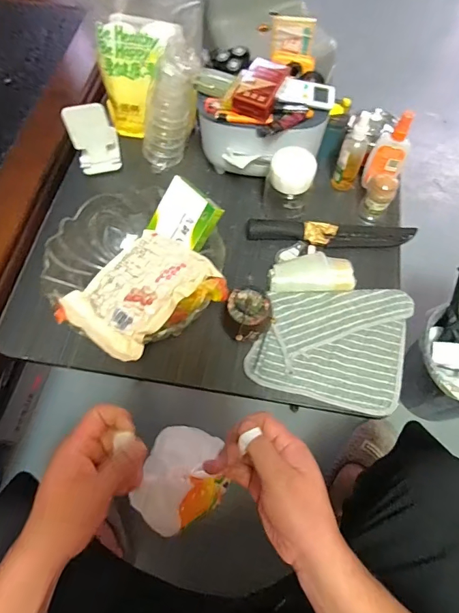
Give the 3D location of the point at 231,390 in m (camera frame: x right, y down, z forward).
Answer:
(0.003, 0.118, 0.558)

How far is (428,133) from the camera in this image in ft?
4.951

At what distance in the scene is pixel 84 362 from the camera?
57.5 centimetres

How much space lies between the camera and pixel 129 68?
66.3 centimetres

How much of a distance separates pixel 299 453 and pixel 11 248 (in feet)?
1.729

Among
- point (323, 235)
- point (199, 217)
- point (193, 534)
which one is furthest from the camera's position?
point (193, 534)

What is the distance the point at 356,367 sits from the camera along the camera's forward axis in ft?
1.863

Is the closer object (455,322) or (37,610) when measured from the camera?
(37,610)

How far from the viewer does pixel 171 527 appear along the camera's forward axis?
1.342 feet

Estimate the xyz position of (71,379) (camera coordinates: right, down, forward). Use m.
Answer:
(-0.396, 0.183, 1.025)

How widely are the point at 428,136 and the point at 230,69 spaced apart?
1.184 m

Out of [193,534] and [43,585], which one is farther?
[193,534]

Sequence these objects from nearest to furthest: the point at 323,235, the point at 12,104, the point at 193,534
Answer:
the point at 323,235, the point at 12,104, the point at 193,534

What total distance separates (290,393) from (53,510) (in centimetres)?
31.8

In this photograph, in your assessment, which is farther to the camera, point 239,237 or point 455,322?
point 455,322

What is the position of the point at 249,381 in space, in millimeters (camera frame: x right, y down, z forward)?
(29, 104, 554)

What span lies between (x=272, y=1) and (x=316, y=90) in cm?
87.1

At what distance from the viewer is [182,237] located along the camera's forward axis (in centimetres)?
55.3

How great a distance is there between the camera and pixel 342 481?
89.8 cm

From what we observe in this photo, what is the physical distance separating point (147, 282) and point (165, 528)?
0.893 ft

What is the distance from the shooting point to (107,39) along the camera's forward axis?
636 millimetres

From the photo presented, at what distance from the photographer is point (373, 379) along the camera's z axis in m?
0.560

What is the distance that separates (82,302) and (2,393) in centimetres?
53.3
